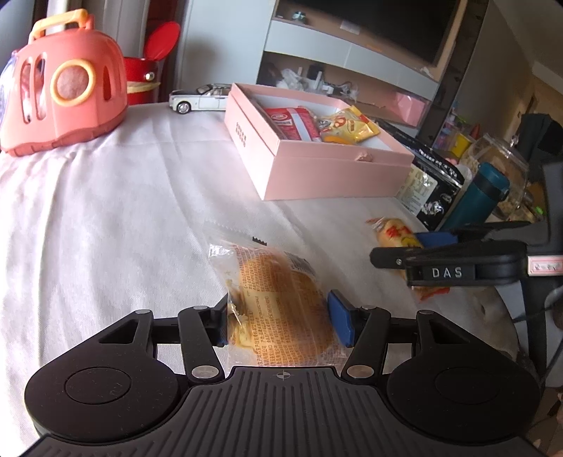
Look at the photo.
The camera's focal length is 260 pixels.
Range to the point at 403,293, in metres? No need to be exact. 0.21 metres or so.
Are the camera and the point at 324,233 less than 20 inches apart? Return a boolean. True
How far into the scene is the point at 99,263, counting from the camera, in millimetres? About 161 millimetres.
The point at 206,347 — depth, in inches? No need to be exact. The camera is 3 inches from the point at 206,347.
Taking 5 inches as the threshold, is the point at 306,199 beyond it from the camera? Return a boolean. True
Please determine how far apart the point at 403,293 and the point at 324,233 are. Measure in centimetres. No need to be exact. I'd say 9 centimetres.
